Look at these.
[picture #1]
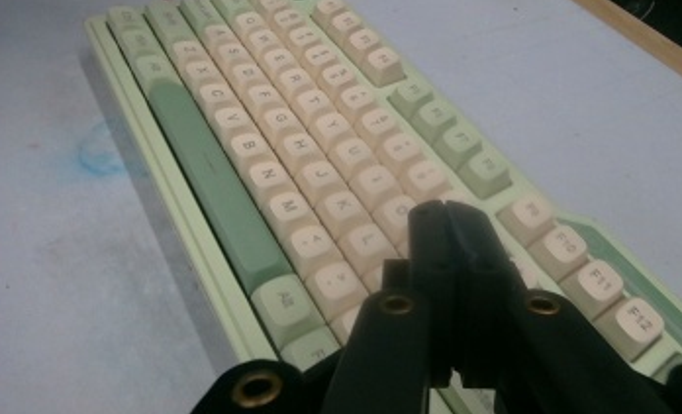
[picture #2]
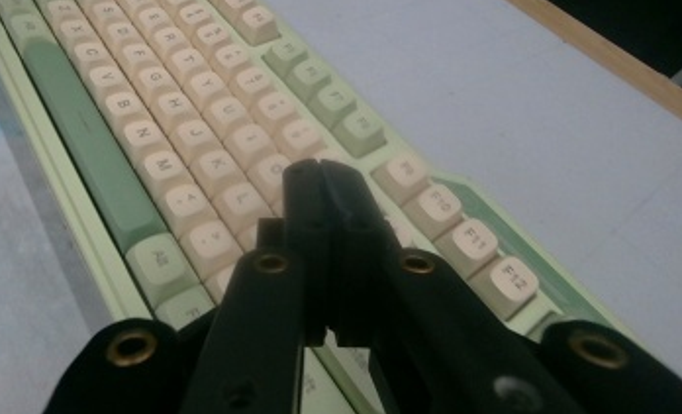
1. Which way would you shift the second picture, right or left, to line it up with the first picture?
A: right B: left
A
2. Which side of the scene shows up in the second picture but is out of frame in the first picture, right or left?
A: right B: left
A
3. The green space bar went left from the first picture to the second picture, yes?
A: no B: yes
B
